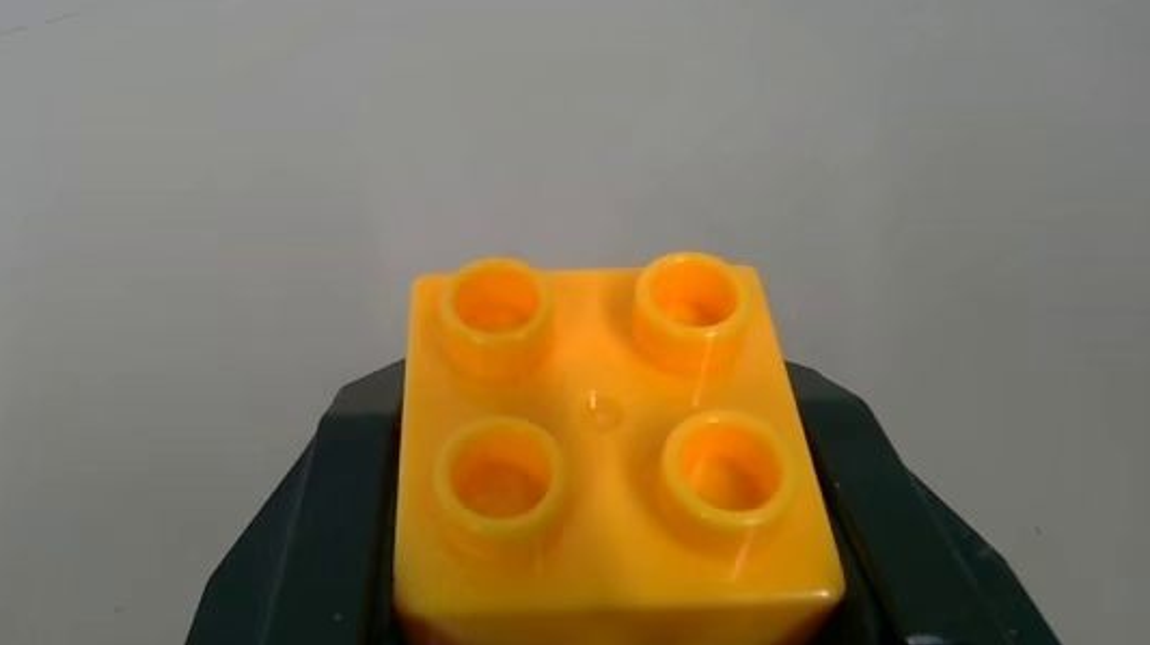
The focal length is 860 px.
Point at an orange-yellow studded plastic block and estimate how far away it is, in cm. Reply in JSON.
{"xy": [615, 561], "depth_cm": 6.2}
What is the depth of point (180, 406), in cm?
11.2
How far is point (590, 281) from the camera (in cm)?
7.8
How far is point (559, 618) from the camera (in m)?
0.061
